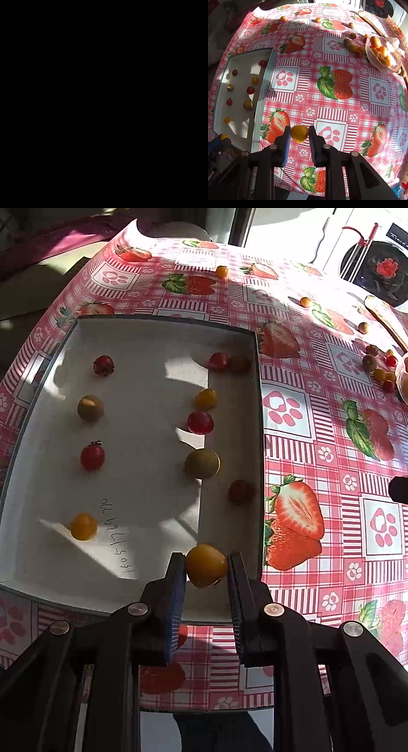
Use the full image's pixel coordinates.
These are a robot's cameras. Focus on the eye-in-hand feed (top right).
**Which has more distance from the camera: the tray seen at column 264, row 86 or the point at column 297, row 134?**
The tray seen at column 264, row 86.

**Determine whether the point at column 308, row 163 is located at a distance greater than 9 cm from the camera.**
Yep.

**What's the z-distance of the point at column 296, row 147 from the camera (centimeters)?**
19.9 cm.

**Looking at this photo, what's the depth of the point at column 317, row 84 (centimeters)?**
22.2 cm.

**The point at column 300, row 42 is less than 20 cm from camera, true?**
Nope.

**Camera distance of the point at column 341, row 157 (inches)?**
2.5 in.

